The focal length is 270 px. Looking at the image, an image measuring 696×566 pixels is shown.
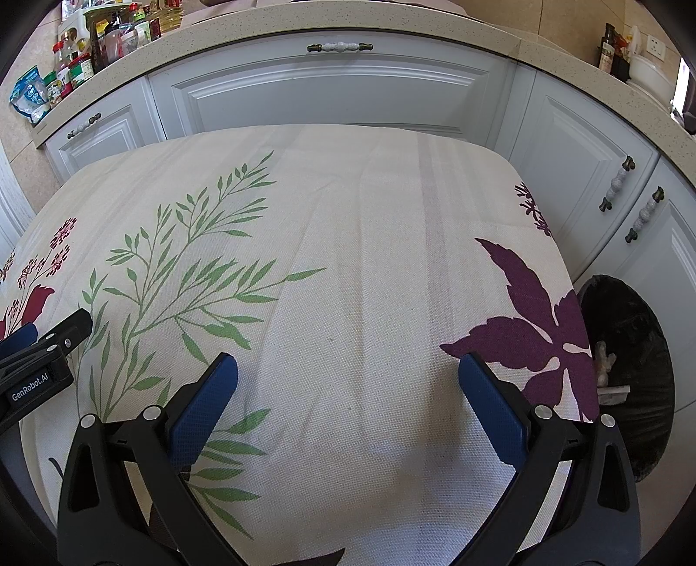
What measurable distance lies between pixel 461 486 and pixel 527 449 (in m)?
0.043

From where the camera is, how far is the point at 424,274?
139 mm

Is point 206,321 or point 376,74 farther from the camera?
point 376,74

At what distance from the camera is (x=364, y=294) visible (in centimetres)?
13.2

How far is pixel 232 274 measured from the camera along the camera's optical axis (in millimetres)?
138

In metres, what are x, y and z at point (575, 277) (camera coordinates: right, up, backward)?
(0.455, 0.007, -0.397)

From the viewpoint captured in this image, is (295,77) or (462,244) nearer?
(462,244)

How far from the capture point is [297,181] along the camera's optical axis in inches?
7.49

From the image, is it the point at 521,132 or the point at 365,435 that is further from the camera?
the point at 521,132

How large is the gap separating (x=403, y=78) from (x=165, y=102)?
48.8cm

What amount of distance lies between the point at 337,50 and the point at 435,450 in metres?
0.543

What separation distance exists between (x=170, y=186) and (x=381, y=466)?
0.264 metres

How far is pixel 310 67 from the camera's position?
384mm

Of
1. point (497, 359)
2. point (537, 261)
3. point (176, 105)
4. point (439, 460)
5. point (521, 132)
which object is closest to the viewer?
point (439, 460)

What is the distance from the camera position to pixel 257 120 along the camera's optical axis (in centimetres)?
45.4

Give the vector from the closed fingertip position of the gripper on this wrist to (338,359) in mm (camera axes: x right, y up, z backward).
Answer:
(-6, 2, 17)

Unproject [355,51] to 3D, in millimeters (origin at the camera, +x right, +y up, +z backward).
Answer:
(11, 427, -365)

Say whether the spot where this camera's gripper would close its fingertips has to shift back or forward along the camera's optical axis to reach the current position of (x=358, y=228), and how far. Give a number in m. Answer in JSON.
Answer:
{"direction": "forward", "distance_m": 0.030}

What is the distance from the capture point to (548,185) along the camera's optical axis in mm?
428

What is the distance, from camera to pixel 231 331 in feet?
0.389

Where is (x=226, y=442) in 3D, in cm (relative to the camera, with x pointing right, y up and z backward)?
(-5.1, -6.7, -8.8)

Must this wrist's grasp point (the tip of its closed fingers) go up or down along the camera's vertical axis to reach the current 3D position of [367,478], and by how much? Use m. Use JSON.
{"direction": "down", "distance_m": 0.039}

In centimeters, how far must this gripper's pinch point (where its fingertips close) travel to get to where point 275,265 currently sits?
6.2

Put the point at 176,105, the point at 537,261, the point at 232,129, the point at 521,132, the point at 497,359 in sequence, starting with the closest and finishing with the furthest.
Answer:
1. the point at 497,359
2. the point at 537,261
3. the point at 232,129
4. the point at 176,105
5. the point at 521,132

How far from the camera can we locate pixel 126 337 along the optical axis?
112 millimetres

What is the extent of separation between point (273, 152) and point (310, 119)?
1.084 feet
